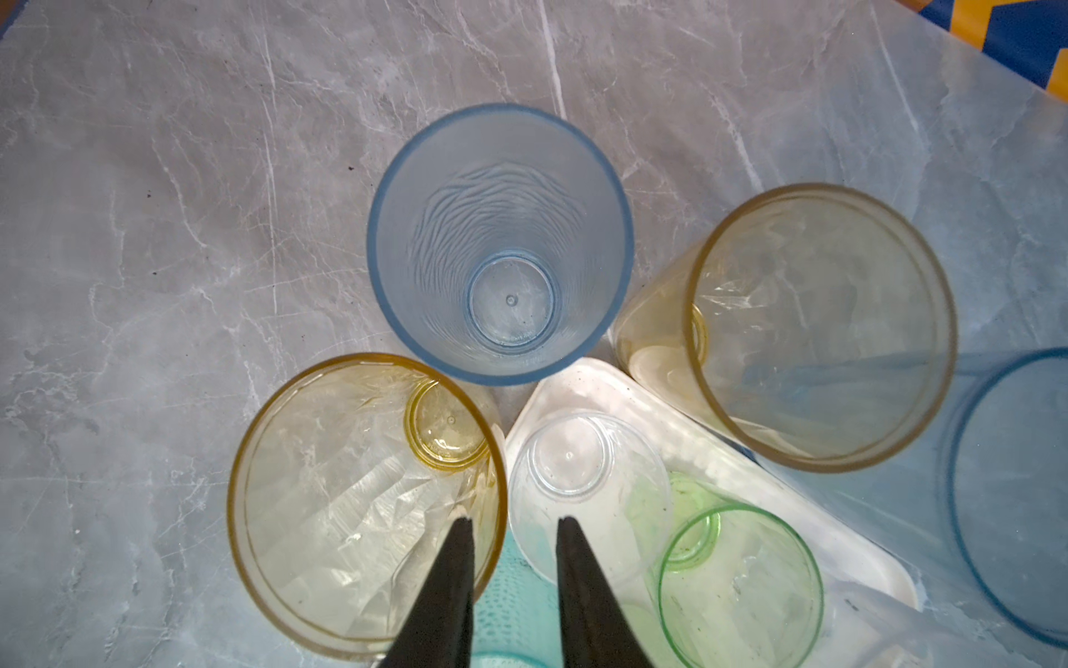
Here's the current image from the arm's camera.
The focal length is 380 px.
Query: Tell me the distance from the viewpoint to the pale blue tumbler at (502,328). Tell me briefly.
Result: The depth of the pale blue tumbler at (502,328) is 25.4 centimeters.
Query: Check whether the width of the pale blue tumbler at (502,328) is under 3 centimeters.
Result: no
